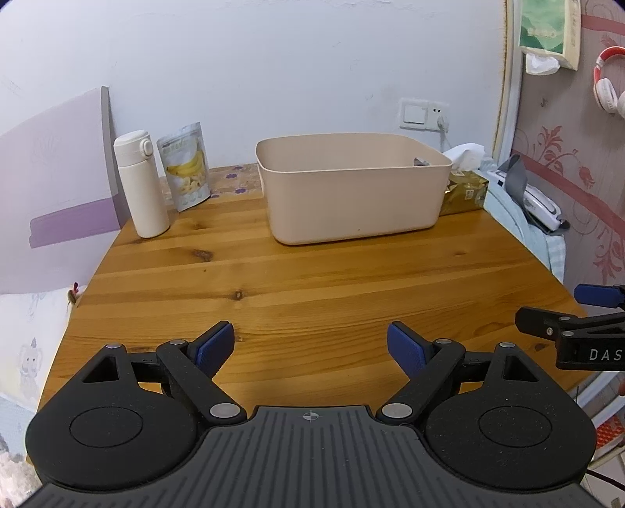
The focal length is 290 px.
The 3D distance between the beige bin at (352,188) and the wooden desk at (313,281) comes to 129 mm.
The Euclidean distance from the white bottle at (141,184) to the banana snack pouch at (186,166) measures 127 mm.
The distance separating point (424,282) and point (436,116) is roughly 632 mm.
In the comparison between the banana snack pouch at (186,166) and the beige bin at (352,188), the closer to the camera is the beige bin.
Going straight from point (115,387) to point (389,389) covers 234 mm.
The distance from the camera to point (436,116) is 738 mm.
